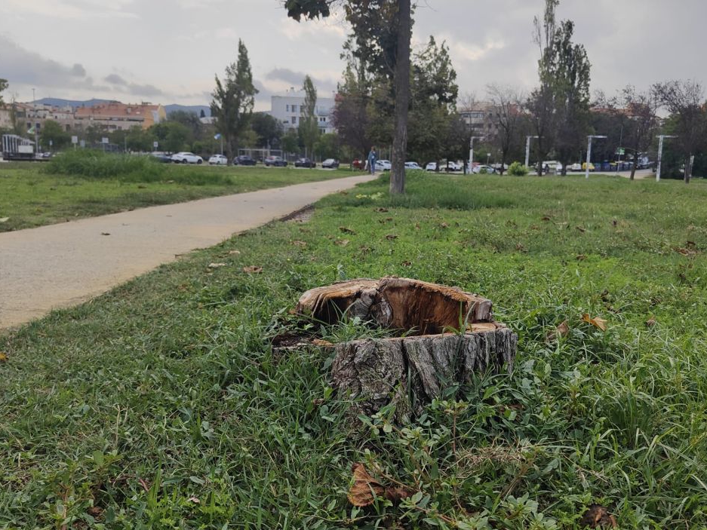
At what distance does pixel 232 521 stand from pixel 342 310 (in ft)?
3.94

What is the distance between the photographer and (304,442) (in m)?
2.13

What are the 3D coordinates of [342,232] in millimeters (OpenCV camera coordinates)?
(-132, -429, 7567)

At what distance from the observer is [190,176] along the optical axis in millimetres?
20261

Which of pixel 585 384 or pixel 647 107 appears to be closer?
pixel 585 384

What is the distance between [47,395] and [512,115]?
178 ft

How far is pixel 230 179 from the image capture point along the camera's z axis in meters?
21.8

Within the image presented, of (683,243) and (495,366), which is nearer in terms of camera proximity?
(495,366)

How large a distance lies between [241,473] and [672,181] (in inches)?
1450

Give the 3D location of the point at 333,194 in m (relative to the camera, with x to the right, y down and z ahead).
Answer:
(-0.56, -2.00, 16.35)

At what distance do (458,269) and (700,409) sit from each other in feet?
8.33

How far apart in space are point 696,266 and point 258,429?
447 centimetres

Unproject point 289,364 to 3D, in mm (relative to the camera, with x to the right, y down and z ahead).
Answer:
(-269, 422, 2447)

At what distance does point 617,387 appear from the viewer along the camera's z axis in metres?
2.27

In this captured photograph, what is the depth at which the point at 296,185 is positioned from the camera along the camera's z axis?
79.2 feet

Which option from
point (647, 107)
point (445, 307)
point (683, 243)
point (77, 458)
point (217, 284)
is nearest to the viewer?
point (77, 458)

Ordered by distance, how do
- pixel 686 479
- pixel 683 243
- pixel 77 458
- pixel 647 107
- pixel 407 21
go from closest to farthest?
pixel 686 479
pixel 77 458
pixel 683 243
pixel 407 21
pixel 647 107

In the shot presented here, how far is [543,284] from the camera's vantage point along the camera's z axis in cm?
413

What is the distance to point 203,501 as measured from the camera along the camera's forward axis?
1865mm

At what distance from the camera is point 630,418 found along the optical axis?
2.09 m

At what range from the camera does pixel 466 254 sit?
221 inches

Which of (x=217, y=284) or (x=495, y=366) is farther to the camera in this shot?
(x=217, y=284)

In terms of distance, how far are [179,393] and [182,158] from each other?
69.2 meters
